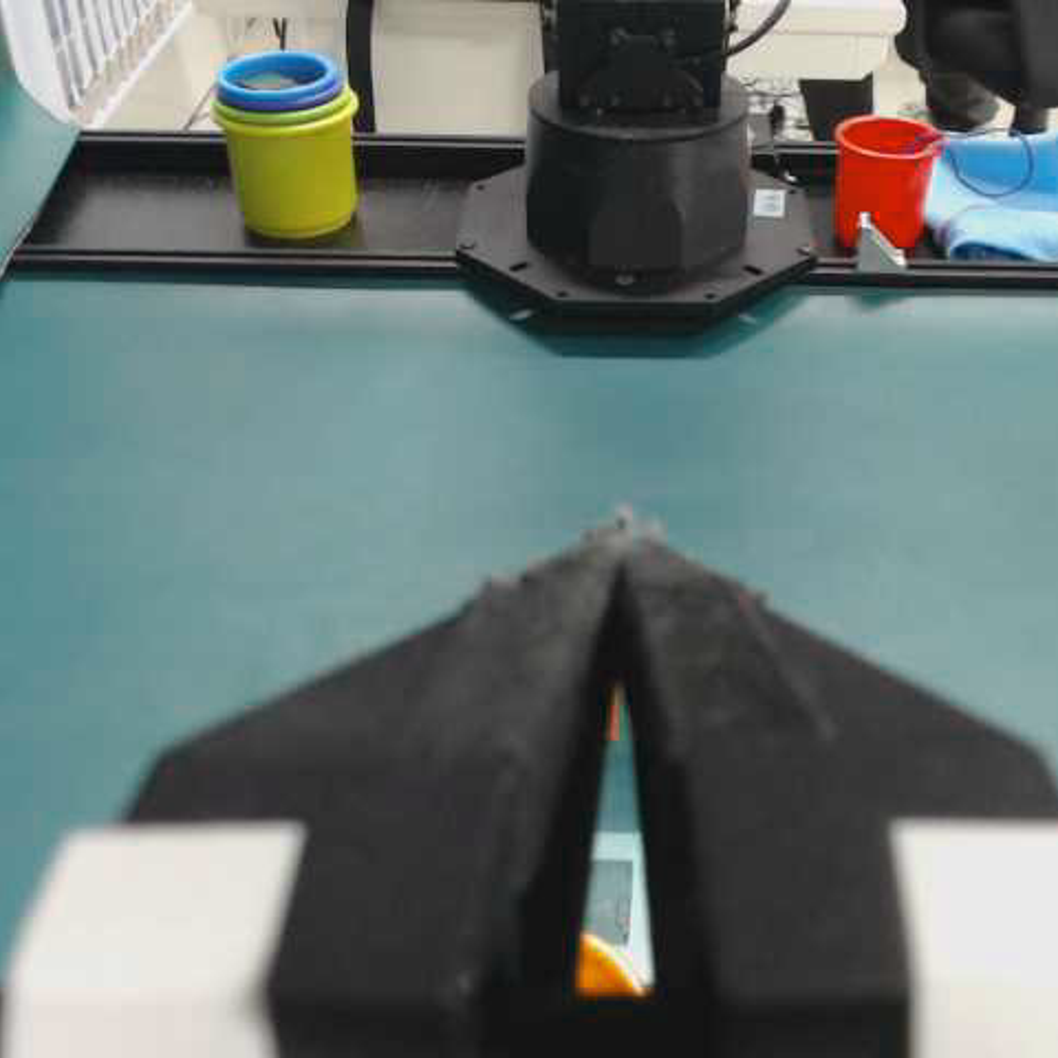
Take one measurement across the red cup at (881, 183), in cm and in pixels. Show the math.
True span ≈ 5.5 cm
Edges: (836, 179), (928, 188)
Span in pixels = √((928 − 836)² + (188 − 179)²) = 92 px
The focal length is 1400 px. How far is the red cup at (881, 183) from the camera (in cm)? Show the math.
Depth = focal length × true span / span in pixels = 1400 × 5.5 / 92 = 83.7 cm
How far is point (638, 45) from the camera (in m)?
0.676
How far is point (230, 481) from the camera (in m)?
0.658
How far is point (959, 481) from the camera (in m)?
0.667
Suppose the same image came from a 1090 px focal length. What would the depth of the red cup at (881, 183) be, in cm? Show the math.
Depth = focal length × true span / span in pixels = 1090 × 5.5 / 92 = 65.2 cm
